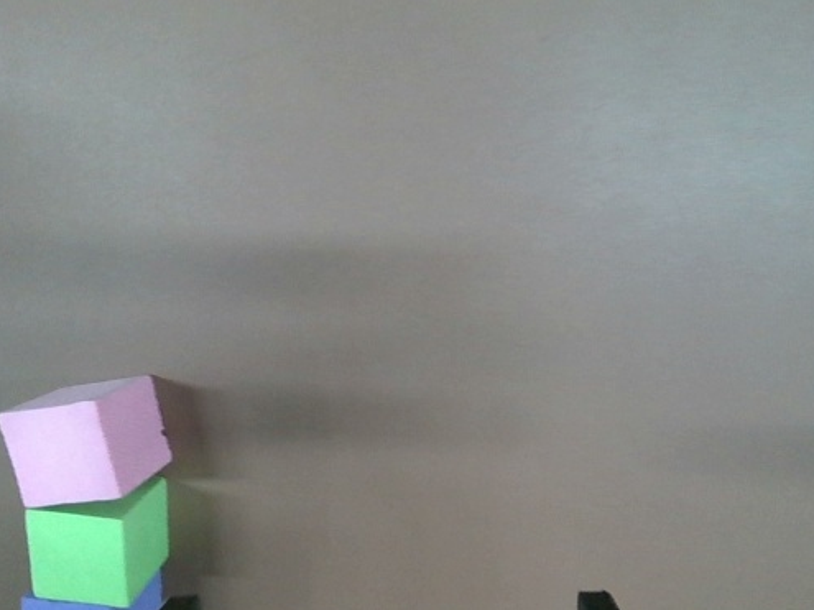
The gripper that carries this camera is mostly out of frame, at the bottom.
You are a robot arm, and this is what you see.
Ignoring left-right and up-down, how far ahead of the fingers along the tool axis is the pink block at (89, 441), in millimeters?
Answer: 197
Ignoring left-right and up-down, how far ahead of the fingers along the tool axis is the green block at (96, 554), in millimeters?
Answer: 207
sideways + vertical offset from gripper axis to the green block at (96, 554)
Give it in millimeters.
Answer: 189 left, then 75 down
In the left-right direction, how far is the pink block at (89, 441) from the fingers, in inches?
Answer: 7.2 left
